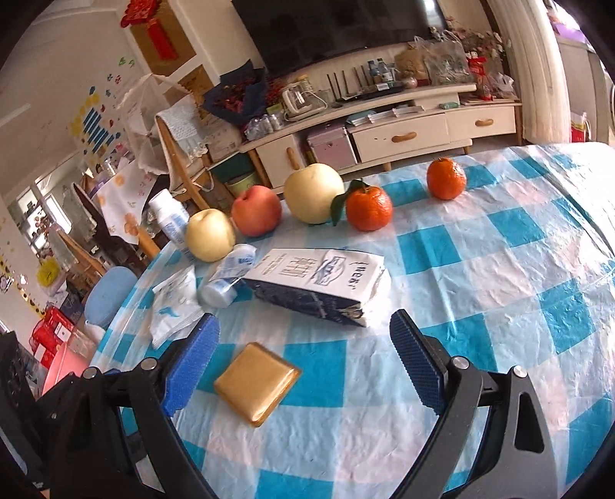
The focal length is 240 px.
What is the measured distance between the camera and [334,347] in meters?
0.176

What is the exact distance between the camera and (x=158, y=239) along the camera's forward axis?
149.8 centimetres

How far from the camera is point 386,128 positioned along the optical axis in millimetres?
1066

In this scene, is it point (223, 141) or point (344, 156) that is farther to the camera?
point (223, 141)

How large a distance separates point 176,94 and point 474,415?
78.30 inches

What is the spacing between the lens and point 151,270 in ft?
1.484

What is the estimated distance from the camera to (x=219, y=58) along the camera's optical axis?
111.0 centimetres

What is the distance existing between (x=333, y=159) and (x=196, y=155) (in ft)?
2.654

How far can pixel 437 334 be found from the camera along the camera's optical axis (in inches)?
5.72

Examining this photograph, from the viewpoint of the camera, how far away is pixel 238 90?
3.727 ft

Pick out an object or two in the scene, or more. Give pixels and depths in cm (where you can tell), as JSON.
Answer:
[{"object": "TV cabinet", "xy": [384, 131], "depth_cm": 107.9}, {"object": "pink bin", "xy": [63, 374]}, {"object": "white wipes pack", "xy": [175, 307], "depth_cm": 26.8}, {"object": "blue stool", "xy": [110, 296], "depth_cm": 58.5}, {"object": "tipped small white bottle", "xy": [227, 280], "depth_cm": 25.6}, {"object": "gold square packet", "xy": [256, 383], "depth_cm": 16.3}]

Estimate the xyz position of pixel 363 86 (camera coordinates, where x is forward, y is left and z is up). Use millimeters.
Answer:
(1192, -373, 1038)

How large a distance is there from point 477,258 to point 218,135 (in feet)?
5.254

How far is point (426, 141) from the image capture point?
42.00 inches

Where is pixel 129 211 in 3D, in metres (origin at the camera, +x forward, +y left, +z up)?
(1.114, 1.043, 0.233)

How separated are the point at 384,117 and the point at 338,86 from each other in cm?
40.5

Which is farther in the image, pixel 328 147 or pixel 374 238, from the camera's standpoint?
pixel 328 147

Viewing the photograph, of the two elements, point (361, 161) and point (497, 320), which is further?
point (361, 161)
